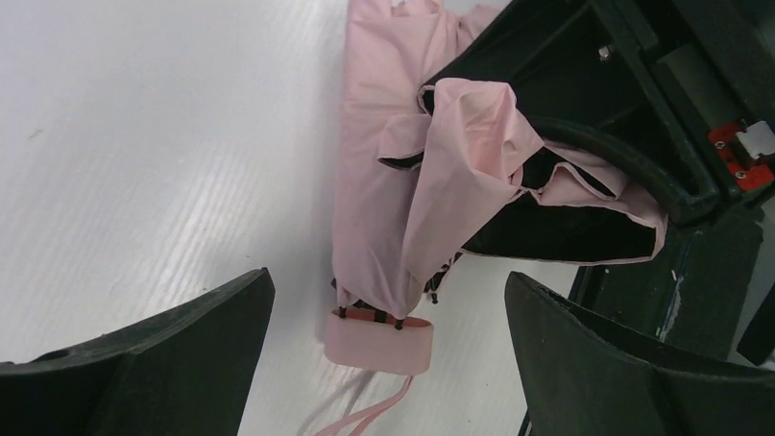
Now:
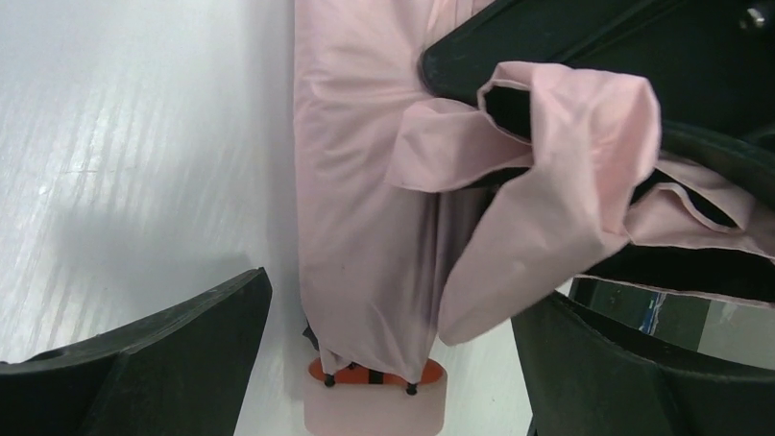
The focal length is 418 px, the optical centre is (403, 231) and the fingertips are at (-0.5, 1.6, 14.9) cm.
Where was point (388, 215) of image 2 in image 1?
[385, 190]
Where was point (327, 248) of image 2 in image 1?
[346, 212]
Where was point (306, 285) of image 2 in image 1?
[335, 241]
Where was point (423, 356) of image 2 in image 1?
[407, 299]
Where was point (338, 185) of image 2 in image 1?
[356, 170]
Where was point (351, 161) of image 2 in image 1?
[365, 155]
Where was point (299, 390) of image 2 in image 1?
[323, 333]
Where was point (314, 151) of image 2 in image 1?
[344, 148]
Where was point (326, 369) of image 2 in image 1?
[340, 303]
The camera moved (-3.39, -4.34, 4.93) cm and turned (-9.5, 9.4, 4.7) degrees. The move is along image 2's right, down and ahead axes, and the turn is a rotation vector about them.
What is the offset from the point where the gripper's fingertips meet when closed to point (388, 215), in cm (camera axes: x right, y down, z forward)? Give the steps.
Same point in image 1: (385, 190)
Lens distortion: small
With the camera's turn undone = (385, 190) rotated by (9.5, -9.4, -4.7) degrees = (307, 121)
Disparity in y = 121 - 215 = -94 px
Pixels from centre = 121 - 231 = -110 px
Depth = (focal length * move down - pixels from centre * move ahead) / disparity = (418 * (-4.34) - (-110) * 4.93) / (-94) = (-1814.12 - (-542.3)) / (-94) = -1271.82 / (-94) = 13.5 cm
Right of the camera = (x - centre x) * depth / focal length = (388 - 403) * 13.5 / 418 = -0.5 cm
Down from the camera = (y - centre y) * depth / focal length = (215 - 231) * 13.5 / 418 = -0.5 cm
Offset = (right, down, depth) - fingertips = (-0.5, -0.5, 13.5) - (-0.5, 1.6, 14.9) = (0.0, -2.1, -1.4) cm
Would the fingertips close on that exact spot? no
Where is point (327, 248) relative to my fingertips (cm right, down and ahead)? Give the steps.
Same point in image 1: (346, 212)
Lens distortion: small
With the camera's turn undone = (346, 212) rotated by (9.5, -9.4, -4.7) degrees = (267, 147)
Disparity in y = 147 - 248 = -101 px
Pixels from centre = 147 - 231 = -84 px
Depth = (focal length * move down - pixels from centre * move ahead) / disparity = (418 * (-4.34) - (-84) * 4.93) / (-101) = (-1814.12 - (-414.12)) / (-101) = -1400 / (-101) = 13.9 cm
Right of the camera = (x - centre x) * depth / focal length = (327 - 403) * 13.9 / 418 = -2.5 cm
Down from the camera = (y - centre y) * depth / focal length = (248 - 231) * 13.9 / 418 = 0.6 cm
Offset = (right, down, depth) - fingertips = (-2.5, 0.6, 13.9) - (-0.5, 1.6, 14.9) = (-2.0, -1.0, -1.0) cm
Would the fingertips close on that exact spot? maybe
